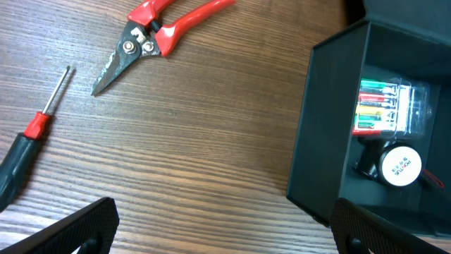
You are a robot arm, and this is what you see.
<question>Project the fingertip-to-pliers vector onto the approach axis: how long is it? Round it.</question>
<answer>0.16 m</answer>
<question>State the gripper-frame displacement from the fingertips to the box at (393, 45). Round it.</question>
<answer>right 0.17 m, up 0.05 m, forward 0.17 m</answer>
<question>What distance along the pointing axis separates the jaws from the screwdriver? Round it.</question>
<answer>0.09 m</answer>
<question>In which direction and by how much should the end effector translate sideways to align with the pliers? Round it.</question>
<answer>left 0.08 m</answer>
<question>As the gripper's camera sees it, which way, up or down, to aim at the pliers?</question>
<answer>up</answer>
